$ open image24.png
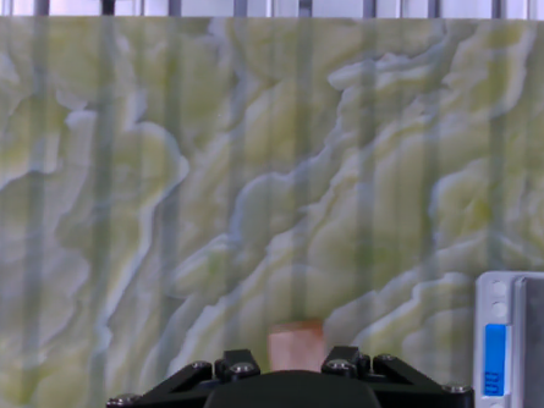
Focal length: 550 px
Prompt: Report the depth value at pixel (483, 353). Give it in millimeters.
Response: The camera is 324 mm from pixel (483, 353).

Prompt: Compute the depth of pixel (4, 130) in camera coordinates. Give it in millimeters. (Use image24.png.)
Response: It's roughly 343 mm from the lens.

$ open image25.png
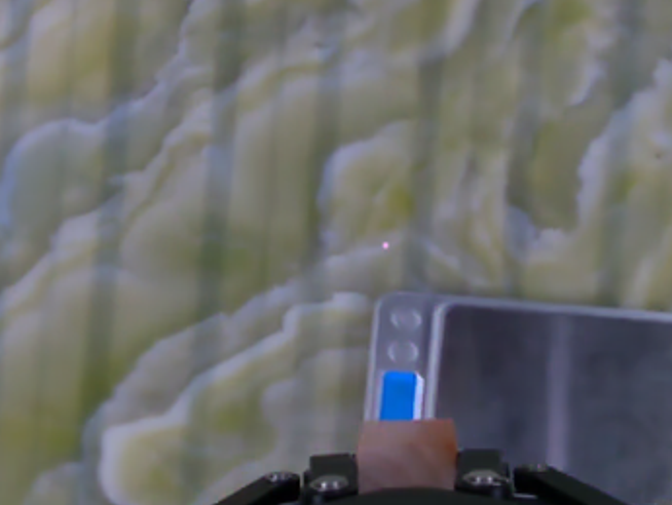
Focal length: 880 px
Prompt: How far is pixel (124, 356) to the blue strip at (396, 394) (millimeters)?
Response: approx 107 mm

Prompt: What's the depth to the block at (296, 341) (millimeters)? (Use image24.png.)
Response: I'd say 306 mm.

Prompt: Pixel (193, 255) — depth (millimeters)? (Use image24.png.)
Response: Roughly 338 mm.

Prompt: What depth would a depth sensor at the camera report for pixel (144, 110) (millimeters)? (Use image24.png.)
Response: About 342 mm from the camera.

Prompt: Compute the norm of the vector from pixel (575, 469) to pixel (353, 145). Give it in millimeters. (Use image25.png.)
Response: That's roughly 154 mm.

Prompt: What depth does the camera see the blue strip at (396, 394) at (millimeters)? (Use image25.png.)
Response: About 341 mm.

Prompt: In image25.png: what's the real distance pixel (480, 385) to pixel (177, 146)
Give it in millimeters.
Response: About 150 mm.

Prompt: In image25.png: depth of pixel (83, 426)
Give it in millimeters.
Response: Maybe 353 mm.

